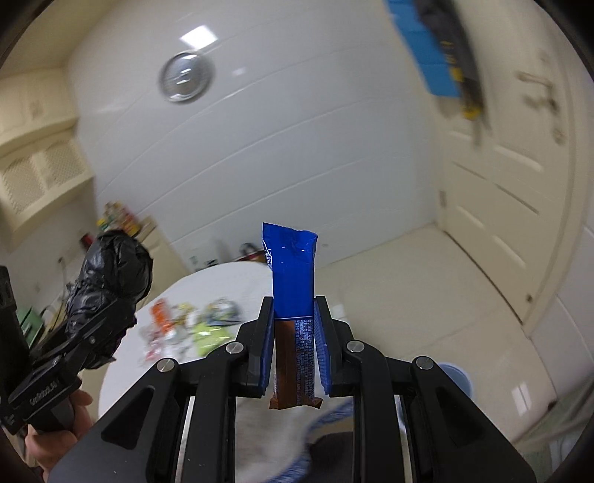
Who's closer to the camera, the round white table at x=123, y=375 or the spot at x=186, y=148? the round white table at x=123, y=375
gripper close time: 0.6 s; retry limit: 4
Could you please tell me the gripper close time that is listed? The gripper close time is 0.6 s.
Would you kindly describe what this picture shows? A black gripper holds a blue and brown packet upright in a white-tiled room, with a white table holding colourful packets, wall cabinets and a cream door in the background.
What's the distance from my viewpoint to the spot at x=417, y=117? about 96.4 centimetres
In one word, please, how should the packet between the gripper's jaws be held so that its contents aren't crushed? Gently
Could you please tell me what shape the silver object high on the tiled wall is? It is round.
